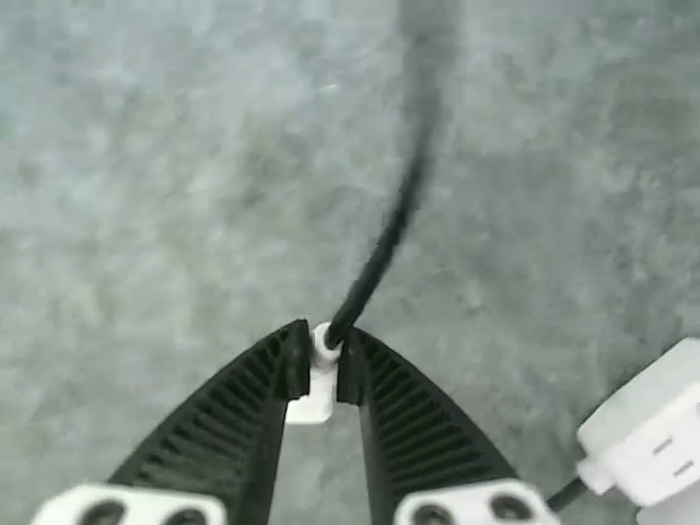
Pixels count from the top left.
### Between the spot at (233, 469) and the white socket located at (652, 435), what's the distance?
124 mm

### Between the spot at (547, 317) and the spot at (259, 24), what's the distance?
116 mm

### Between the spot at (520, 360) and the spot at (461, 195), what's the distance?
57 mm

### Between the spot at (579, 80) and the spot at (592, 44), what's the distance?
9 mm

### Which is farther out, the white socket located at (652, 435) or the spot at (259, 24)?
The white socket located at (652, 435)

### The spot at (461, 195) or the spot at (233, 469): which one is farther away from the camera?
The spot at (461, 195)

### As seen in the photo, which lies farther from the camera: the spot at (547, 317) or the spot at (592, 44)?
The spot at (547, 317)

